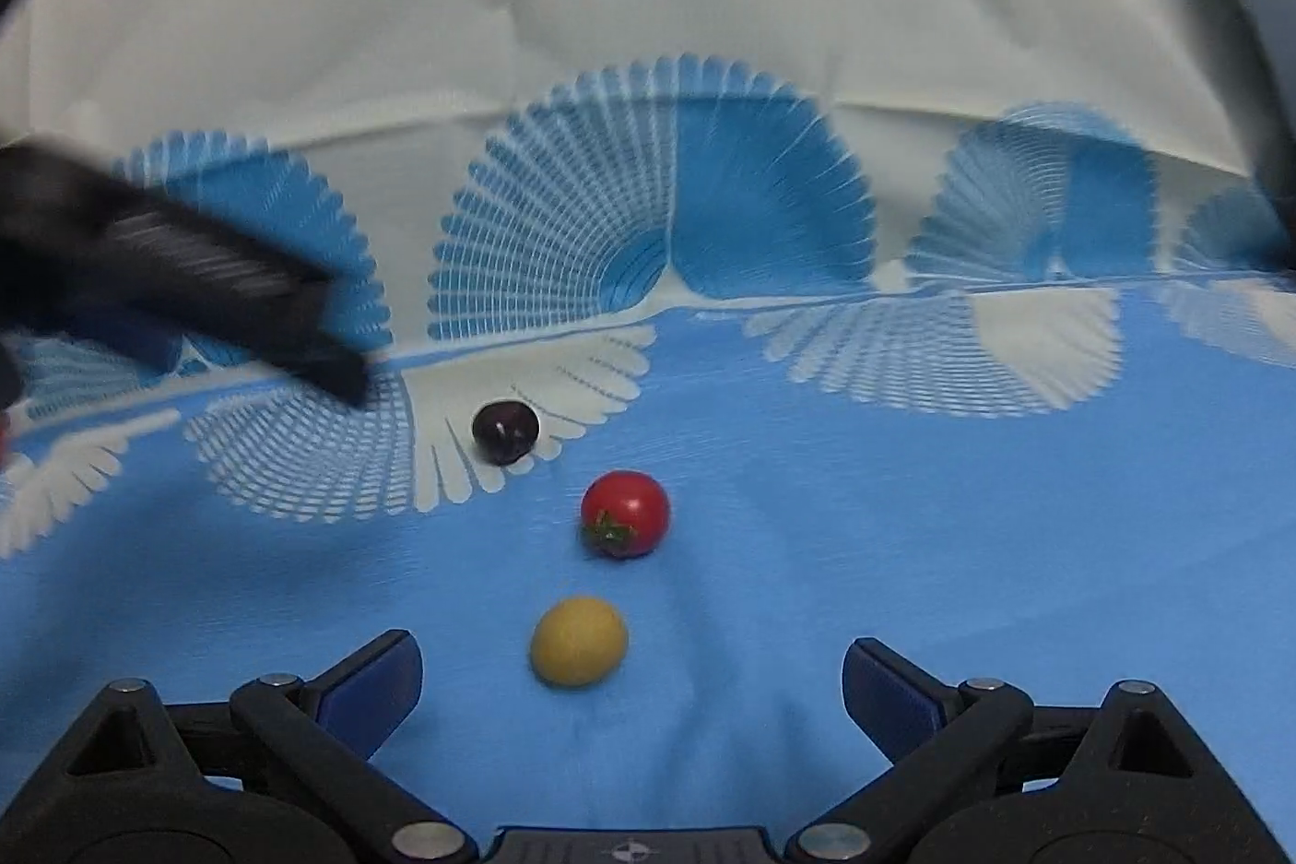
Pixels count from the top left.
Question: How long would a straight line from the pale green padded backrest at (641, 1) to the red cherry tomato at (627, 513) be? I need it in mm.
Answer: 293 mm

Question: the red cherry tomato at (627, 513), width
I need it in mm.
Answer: 32 mm

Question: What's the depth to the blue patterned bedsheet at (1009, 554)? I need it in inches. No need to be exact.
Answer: 9 in

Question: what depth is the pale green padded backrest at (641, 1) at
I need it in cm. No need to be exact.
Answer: 32 cm

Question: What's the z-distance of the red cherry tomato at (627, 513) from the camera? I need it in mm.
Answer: 238 mm

